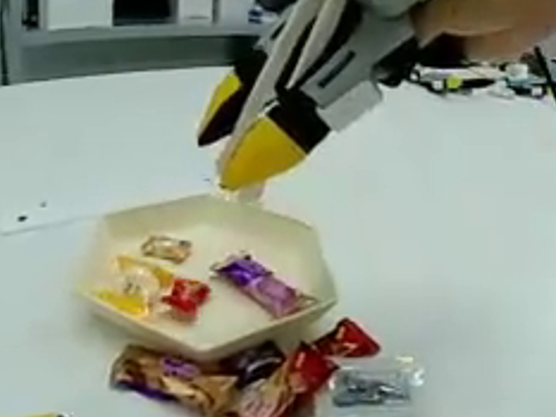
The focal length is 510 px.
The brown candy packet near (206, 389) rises 0.018 m from the work surface.
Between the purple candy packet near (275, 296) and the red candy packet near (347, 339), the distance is 0.065 m.
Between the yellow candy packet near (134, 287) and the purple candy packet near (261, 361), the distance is 0.111 m.
